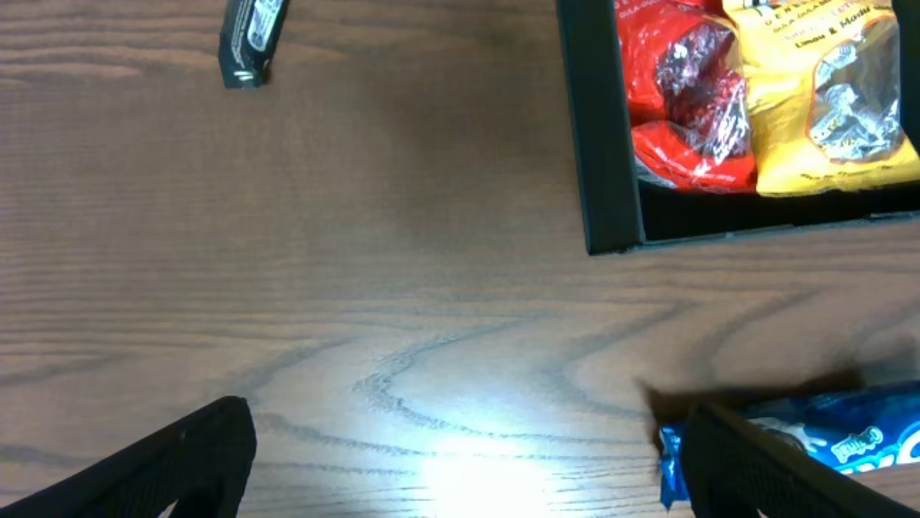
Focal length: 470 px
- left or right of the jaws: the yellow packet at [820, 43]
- Right, I think.
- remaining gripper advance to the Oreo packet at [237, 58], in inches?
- About 9 in along the axis.
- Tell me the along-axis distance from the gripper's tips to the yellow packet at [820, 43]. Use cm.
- 19 cm in the pointing direction.
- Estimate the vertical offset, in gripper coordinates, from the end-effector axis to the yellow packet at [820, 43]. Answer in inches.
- Shift 3 in up.
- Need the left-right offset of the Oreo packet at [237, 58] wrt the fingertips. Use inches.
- About 5 in left.
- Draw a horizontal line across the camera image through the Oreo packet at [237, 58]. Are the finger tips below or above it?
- In the camera image, the finger tips are below the Oreo packet at [237, 58].
